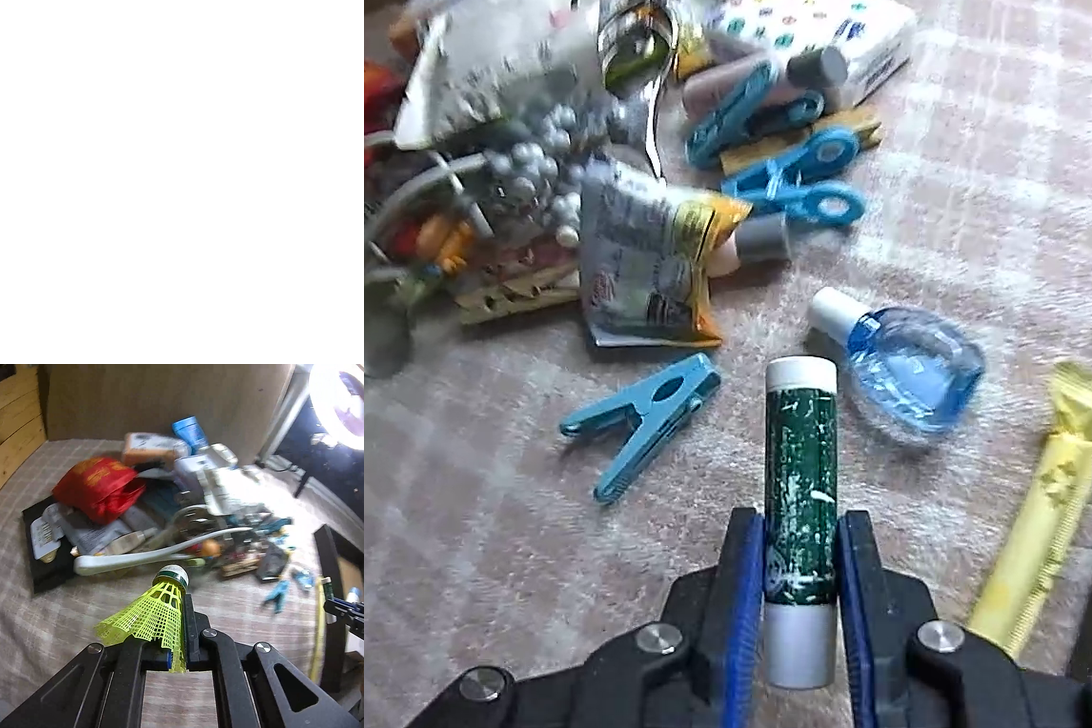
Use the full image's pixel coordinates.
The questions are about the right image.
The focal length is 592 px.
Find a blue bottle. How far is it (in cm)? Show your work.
Position in the image: (913, 358)
Endpoints: (809, 324), (968, 404)
Apparent span = √((968 - 809)² + (404 - 324)²) = 178 px
Real span ≈ 5.4 cm
Depth = focal length × real span / apparent span = 592 × 5.4 / 178 = 18.0 cm
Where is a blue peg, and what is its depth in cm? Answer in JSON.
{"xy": [646, 428], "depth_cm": 16.9}
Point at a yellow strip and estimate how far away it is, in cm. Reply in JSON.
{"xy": [1045, 500], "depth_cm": 14.7}
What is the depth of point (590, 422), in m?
0.176
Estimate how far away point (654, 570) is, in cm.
16.7
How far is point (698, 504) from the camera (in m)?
0.171
